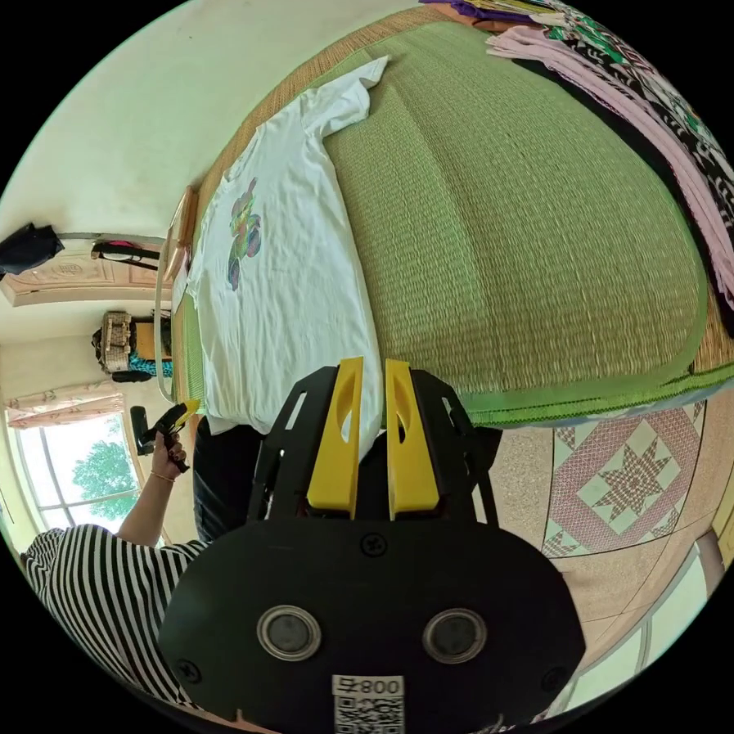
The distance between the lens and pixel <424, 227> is 15cm.
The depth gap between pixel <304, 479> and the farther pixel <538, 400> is 5cm.
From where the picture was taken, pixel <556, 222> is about 10cm away.
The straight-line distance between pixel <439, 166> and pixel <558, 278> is 13cm.
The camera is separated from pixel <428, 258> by 15cm.
